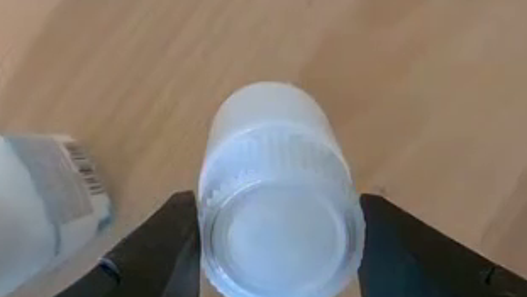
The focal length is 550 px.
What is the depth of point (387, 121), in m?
0.18
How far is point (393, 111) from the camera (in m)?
0.18
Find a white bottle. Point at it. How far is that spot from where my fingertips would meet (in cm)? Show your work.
Where the fingertips would meet: pixel (288, 223), depth ≈ 11.0 cm
White bottle: pixel (280, 212), depth ≈ 9.6 cm
Forward = object depth − fingertip depth = 9.6 − 11.0 = -1.4 cm
Right of the fingertips ≈ -0.3 cm
Down from the fingertips ≈ -0.4 cm
Straight-line distance = √(forward² + right² + down²) = √((-1.4)² + (-0.3)² + (-0.4)²) = 1.5 cm
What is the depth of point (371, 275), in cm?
9.3
